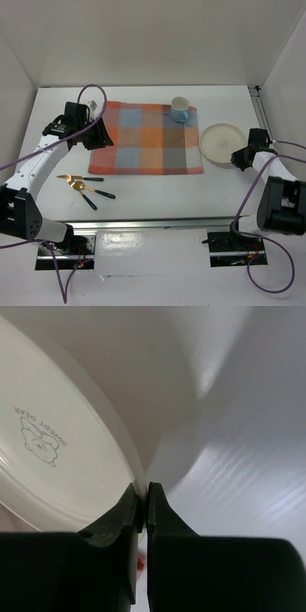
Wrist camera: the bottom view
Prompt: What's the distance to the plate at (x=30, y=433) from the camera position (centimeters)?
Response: 17.4 centimeters.

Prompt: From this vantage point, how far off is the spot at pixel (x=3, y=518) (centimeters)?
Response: 33.8 centimeters.

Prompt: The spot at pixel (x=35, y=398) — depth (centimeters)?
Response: 14.9 centimeters.

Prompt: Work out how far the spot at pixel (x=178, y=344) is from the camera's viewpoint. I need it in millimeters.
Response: 136 millimeters.

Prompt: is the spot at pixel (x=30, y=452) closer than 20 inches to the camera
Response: Yes.

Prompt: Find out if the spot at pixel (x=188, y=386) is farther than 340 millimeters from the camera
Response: No.

